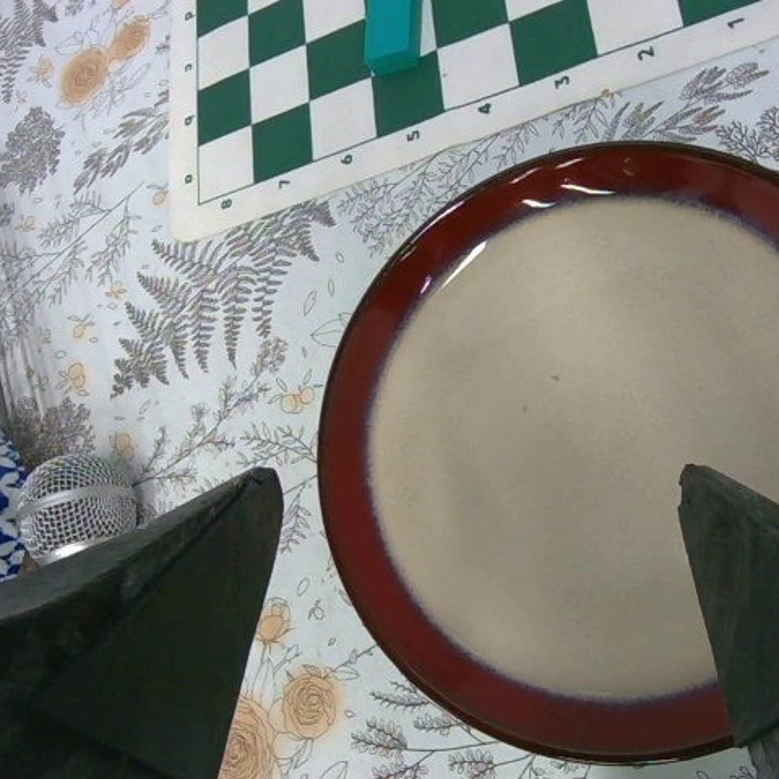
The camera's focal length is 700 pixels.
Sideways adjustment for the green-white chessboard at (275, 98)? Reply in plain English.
To be in line with the green-white chessboard at (275, 98), the fingertips should slide 11.1 centimetres to the left.
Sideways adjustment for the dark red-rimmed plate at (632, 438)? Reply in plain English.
To be in line with the dark red-rimmed plate at (632, 438), the fingertips should slide 5.2 centimetres to the right.
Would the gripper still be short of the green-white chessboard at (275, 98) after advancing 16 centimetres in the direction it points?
yes
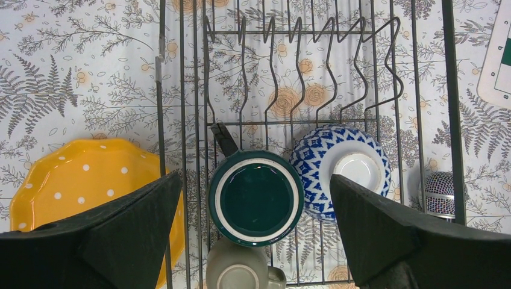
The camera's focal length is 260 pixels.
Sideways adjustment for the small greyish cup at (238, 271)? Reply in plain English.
To be in line with the small greyish cup at (238, 271), the fingertips should slide 1.5 centimetres to the left.
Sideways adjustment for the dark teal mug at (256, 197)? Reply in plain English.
To be in line with the dark teal mug at (256, 197), the fingertips should slide 0.2 centimetres to the right.
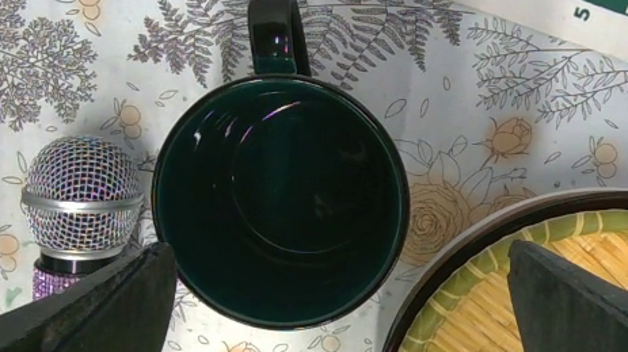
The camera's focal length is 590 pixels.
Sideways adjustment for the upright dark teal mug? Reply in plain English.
To be in line with the upright dark teal mug, the fingertips should slide 2.9 centimetres to the left.
